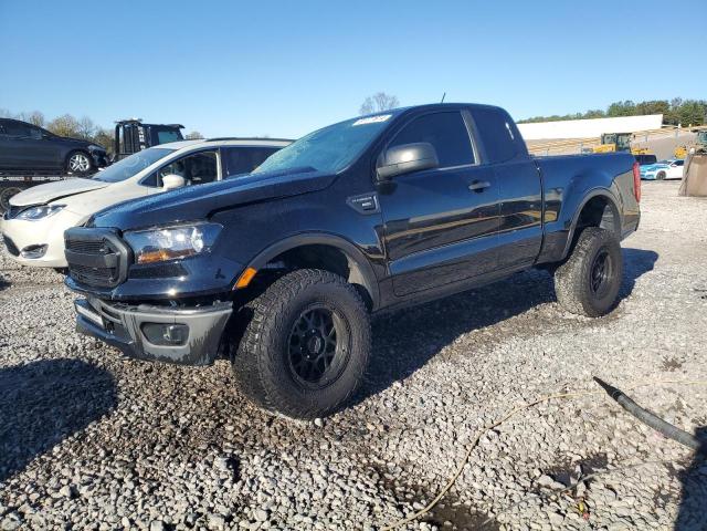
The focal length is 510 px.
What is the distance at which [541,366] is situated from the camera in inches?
143

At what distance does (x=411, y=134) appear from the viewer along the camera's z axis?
144 inches

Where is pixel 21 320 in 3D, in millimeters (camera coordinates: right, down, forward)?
(-3115, 513, 4793)

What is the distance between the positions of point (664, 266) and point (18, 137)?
1335 cm

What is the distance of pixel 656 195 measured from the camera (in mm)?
16922

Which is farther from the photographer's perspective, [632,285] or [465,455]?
[632,285]

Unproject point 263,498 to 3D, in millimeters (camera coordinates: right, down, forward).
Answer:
(-402, 1038, 2279)

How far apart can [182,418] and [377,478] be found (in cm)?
125

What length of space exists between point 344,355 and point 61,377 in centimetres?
203

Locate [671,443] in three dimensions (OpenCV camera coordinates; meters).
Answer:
(1.66, 0.92, 2.66)

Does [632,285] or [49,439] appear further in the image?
[632,285]

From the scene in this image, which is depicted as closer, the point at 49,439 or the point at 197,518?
the point at 197,518

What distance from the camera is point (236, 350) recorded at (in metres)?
2.78

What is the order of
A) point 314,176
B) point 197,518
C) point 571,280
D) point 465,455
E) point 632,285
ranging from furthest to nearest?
1. point 632,285
2. point 571,280
3. point 314,176
4. point 465,455
5. point 197,518

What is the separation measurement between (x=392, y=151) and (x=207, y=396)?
6.40 ft

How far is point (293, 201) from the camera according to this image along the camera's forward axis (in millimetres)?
2906

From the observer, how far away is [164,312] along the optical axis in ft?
8.58

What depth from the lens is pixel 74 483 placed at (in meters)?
2.39

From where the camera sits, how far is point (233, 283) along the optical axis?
2.67 metres

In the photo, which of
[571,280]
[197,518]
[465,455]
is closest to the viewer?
[197,518]

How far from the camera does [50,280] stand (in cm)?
659

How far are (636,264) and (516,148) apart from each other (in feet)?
12.3

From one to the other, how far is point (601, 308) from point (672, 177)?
83.2 feet
